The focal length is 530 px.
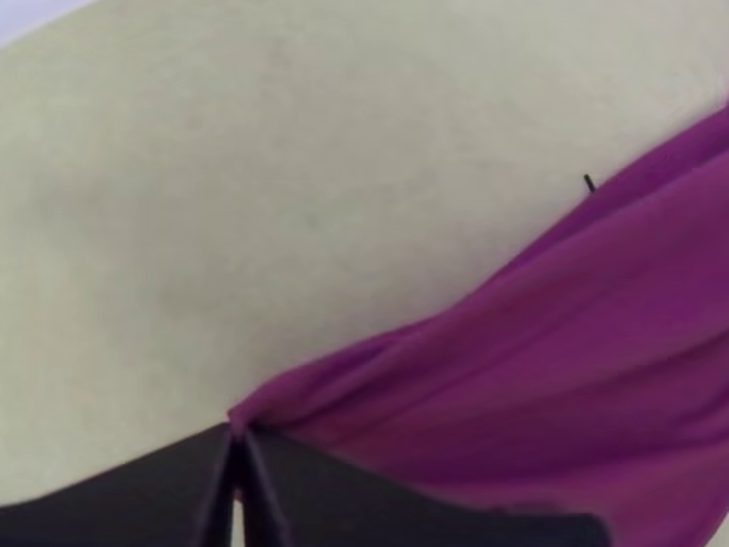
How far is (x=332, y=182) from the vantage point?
194 mm

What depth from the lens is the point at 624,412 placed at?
8.28 inches

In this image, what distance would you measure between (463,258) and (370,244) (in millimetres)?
36

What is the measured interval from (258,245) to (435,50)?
122mm

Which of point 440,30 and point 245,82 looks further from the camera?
point 440,30

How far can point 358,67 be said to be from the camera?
0.690 feet

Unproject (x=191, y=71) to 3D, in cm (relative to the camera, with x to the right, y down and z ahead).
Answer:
(-6.5, -8.2, 19.3)

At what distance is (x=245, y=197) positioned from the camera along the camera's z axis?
18.5cm

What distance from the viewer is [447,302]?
0.626ft

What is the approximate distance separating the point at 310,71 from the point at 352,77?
1.7cm

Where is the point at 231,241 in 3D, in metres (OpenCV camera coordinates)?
(-0.045, -0.011, 0.179)

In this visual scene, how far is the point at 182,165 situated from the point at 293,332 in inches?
2.86

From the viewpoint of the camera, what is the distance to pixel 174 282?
0.171 meters

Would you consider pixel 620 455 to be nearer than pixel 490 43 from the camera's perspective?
Yes

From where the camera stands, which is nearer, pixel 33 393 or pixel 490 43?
pixel 33 393

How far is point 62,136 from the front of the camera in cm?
17.5

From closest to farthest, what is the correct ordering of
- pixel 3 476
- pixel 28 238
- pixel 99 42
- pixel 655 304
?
pixel 3 476 < pixel 28 238 < pixel 99 42 < pixel 655 304

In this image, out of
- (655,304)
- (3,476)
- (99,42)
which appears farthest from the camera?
(655,304)

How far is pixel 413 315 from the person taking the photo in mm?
187

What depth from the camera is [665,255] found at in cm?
22.8

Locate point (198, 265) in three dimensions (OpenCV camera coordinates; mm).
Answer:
(-56, -3, 175)

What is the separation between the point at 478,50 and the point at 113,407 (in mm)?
214

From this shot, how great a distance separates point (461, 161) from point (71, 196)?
15.1 cm
